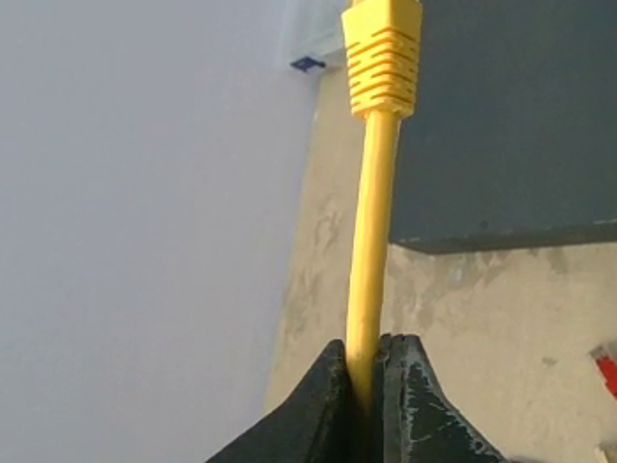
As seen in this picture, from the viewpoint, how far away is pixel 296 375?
0.678m

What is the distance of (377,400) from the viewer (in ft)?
0.395

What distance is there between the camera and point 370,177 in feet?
0.426

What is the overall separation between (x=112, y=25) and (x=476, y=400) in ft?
1.426

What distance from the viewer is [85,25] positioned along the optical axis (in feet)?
2.164

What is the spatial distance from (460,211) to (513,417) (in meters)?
0.133

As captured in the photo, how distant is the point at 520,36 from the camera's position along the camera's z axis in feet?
1.527

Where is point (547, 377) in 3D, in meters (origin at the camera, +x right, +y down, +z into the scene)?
(0.143, 0.088, 0.441)

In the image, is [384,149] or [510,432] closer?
[384,149]

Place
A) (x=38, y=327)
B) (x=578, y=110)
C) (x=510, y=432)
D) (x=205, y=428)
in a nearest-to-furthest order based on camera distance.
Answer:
(x=578, y=110), (x=510, y=432), (x=38, y=327), (x=205, y=428)

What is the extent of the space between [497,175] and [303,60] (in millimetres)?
323

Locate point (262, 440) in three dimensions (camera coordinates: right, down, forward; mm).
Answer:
(-5, 26, 95)

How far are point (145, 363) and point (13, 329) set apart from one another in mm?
107

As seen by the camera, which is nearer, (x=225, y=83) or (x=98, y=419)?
(x=98, y=419)

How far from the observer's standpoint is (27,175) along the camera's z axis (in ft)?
2.067

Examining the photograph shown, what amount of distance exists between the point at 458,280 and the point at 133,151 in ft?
1.012

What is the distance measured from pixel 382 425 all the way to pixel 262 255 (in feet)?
2.052

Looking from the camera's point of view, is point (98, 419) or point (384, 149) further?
point (98, 419)

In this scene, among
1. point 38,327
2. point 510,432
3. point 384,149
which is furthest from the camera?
point 38,327

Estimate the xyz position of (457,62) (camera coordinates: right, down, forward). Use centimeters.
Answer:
(10.3, -11.6, 51.5)

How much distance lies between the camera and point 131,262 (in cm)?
66.7

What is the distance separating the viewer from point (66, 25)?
0.651 m

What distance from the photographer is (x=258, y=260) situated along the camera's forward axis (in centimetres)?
72.5
